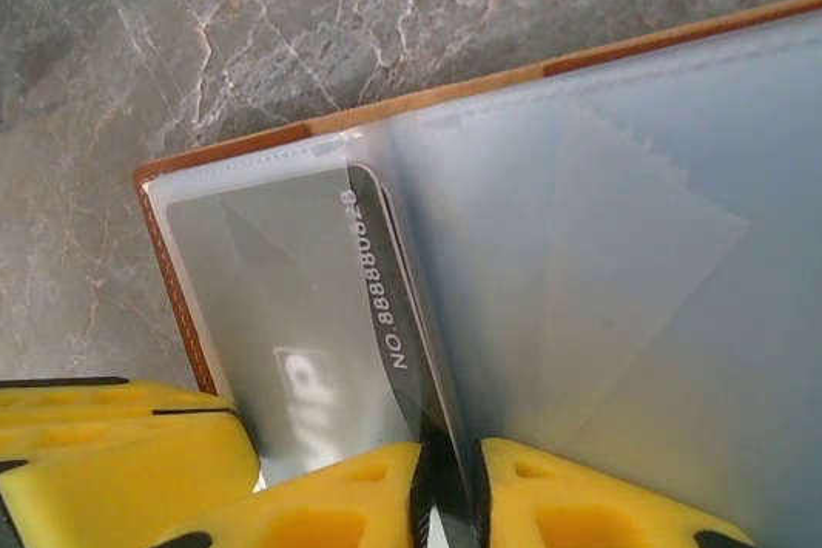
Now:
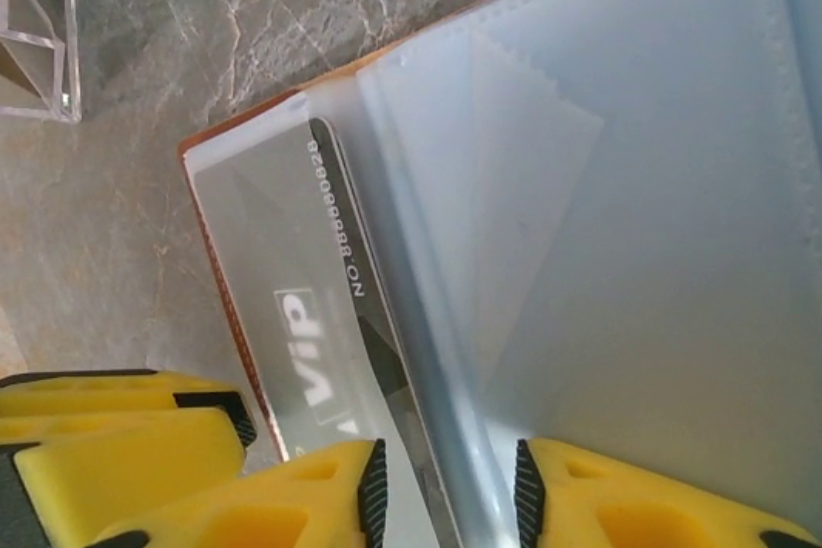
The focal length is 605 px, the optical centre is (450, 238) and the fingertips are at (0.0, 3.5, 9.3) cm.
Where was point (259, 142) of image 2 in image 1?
[267, 182]
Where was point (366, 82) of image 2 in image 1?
[403, 130]
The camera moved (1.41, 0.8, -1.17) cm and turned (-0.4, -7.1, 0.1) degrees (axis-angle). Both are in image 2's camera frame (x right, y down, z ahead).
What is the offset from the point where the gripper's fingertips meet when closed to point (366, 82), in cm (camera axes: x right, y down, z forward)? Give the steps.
In image 1: (403, 130)
Lens distortion: small
Without the rotation = (403, 130) rotated by (0.4, 7.1, -0.1) degrees = (478, 126)
Disparity in x = 478 - 366 = 112 px
Pixels from centre = 478 - 450 = 28 px
Depth = (focal length * move right - pixels from centre * move ahead) / disparity = (605 * 1.41 - 28 * (-1.17)) / 112 = (853.05 - (-32.76)) / 112 = 885.81 / 112 = 7.9 cm
Right of the camera = (x - centre x) * depth / focal length = (366 - 450) * 7.9 / 605 = -1.1 cm
Down from the camera = (y - centre y) * depth / focal length = (82 - 238) * 7.9 / 605 = -2.0 cm
From the fingertips = (right, down, depth) - fingertips = (-1.1, -2.0, 7.9) - (0.0, 3.5, 9.3) = (-1.1, -5.5, -1.4) cm
Between the fingers? no
